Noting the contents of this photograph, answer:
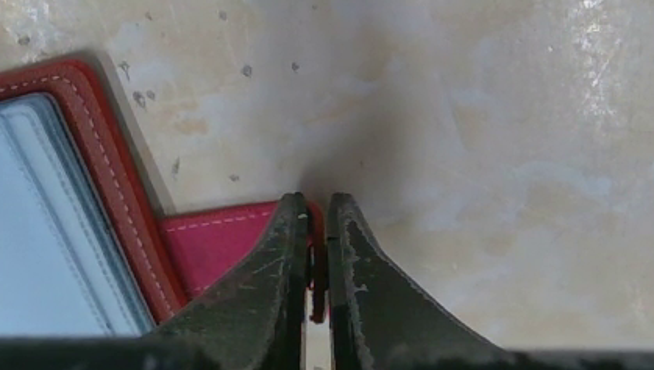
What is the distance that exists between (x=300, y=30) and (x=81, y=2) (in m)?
0.046

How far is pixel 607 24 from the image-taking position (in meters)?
0.128

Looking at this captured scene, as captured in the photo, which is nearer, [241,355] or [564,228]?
[241,355]

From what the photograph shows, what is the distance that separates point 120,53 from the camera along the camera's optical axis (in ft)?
0.463

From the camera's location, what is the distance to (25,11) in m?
0.139

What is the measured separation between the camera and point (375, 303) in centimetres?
8.8

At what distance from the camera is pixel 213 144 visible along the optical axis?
0.149 meters

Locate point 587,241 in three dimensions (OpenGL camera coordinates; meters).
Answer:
(0.058, -0.012, -0.152)

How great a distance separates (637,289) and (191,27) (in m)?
0.116

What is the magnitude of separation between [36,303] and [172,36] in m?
0.073

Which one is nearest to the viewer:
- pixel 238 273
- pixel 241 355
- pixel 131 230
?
pixel 241 355

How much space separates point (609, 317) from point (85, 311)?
123 mm

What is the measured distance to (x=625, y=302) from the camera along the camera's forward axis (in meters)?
0.159

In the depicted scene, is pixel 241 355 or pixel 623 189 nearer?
pixel 241 355

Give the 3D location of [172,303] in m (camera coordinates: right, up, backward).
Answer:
(-0.036, -0.027, -0.163)

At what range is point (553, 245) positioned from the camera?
0.503ft

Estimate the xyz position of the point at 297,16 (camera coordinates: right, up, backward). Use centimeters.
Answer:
(-0.6, 3.4, -13.4)

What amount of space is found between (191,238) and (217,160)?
0.020m

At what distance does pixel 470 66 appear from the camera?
13.5 cm

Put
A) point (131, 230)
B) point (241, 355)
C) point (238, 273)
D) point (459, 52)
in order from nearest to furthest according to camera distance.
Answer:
point (241, 355), point (238, 273), point (459, 52), point (131, 230)

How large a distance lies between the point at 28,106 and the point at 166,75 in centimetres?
2.9

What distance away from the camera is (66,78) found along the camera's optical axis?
14.3 cm

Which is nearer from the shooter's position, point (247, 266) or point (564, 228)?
point (247, 266)
